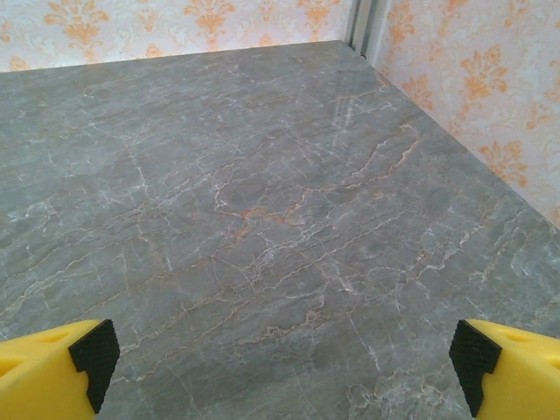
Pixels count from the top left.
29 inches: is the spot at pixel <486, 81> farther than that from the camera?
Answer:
nope
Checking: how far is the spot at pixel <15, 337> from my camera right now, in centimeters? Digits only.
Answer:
17.0
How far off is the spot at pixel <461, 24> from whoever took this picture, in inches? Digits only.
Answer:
13.3
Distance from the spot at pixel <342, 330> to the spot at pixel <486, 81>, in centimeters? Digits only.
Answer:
28.5
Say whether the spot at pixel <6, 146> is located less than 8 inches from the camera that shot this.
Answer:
nope
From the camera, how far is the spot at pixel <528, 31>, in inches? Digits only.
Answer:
11.0
